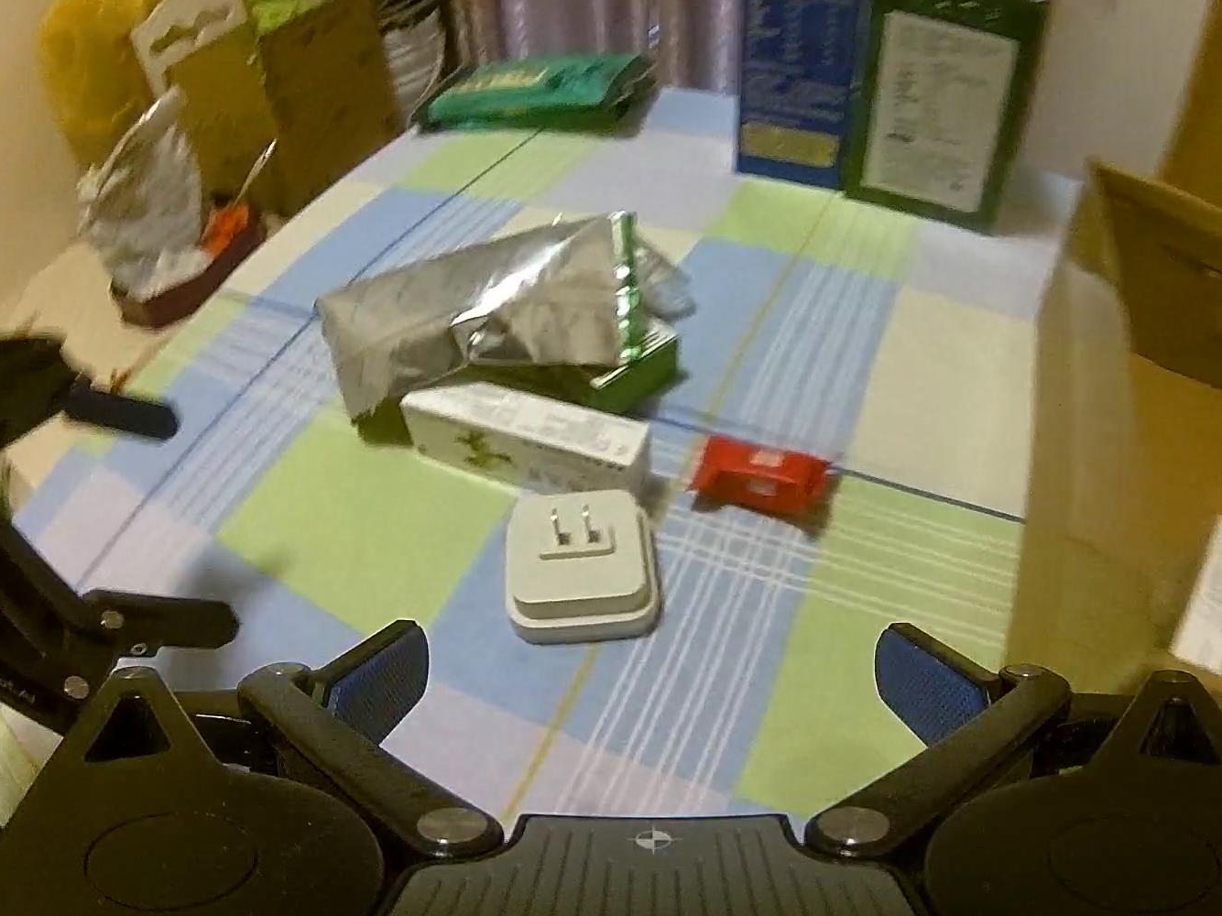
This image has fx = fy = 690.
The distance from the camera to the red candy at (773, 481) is 31.5 cm.
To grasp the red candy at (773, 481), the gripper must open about 3.0 cm.
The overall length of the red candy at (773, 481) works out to 6.2 cm.
